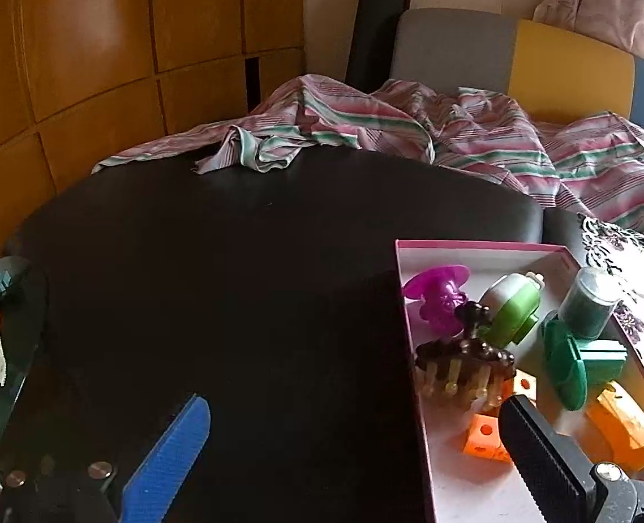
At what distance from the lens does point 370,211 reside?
1.437 feet

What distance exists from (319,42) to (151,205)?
4.060ft

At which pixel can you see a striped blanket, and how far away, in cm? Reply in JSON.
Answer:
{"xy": [470, 134], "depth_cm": 67.6}

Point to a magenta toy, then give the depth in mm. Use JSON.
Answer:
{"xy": [438, 294], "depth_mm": 251}

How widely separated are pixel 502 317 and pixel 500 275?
115 millimetres

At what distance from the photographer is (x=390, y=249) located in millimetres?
370

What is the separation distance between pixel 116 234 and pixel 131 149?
1.364ft

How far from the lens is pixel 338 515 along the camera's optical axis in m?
0.163

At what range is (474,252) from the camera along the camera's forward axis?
1.038ft

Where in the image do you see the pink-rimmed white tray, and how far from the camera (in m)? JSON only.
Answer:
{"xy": [470, 521], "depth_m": 0.145}

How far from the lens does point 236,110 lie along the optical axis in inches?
45.70

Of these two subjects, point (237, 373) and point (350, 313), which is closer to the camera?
point (237, 373)

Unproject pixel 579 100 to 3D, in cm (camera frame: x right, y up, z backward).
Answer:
(71.4, 48.7, -71.2)

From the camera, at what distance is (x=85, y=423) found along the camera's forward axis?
210 millimetres

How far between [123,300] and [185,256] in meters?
0.088

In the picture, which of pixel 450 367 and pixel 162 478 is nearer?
pixel 162 478

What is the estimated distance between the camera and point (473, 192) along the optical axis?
482 mm

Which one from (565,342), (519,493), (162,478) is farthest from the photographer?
(565,342)

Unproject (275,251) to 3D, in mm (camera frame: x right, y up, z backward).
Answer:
(-51, 12, -375)

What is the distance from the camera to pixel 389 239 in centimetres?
38.5
